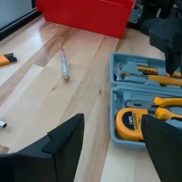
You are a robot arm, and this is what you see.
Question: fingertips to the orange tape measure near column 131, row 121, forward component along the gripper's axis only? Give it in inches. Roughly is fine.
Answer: 6 inches.

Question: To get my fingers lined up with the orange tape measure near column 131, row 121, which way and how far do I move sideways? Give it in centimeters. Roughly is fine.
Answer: 4 centimeters right.

